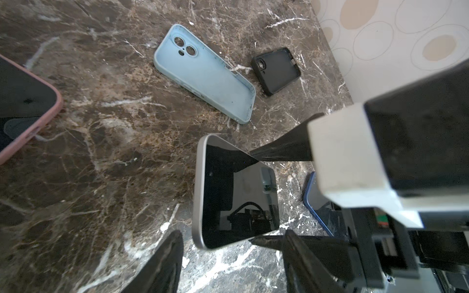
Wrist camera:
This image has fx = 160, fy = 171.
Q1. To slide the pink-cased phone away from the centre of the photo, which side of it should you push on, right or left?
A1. right

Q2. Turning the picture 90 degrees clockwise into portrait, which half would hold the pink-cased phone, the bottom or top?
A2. top

